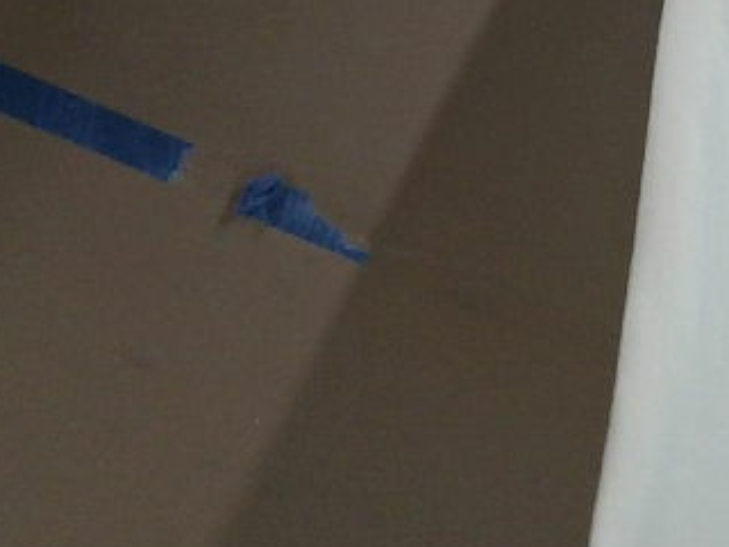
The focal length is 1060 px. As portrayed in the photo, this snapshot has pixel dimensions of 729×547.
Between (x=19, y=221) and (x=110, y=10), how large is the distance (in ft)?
0.167

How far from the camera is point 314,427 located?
0.815 feet

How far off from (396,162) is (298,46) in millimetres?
35

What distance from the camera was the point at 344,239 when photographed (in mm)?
246

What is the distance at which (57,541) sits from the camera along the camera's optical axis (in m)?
0.249

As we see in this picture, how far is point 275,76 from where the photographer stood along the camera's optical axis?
0.801ft

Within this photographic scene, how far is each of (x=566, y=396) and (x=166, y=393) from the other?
0.091 meters

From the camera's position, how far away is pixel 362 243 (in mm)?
246

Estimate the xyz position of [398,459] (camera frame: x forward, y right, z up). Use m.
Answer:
(0.249, 0.008, -0.043)

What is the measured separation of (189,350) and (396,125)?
6.9 centimetres

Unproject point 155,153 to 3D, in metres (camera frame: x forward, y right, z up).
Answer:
(0.244, -0.047, 0.027)

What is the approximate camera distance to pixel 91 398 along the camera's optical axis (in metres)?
0.247

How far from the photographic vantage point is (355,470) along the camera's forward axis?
249mm

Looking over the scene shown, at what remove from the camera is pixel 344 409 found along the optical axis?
24.8cm

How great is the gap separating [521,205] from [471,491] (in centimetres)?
6.8

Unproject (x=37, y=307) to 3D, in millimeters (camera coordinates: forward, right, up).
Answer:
(245, -71, -7)

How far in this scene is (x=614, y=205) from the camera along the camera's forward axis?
9.70 inches

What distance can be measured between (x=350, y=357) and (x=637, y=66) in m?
0.096
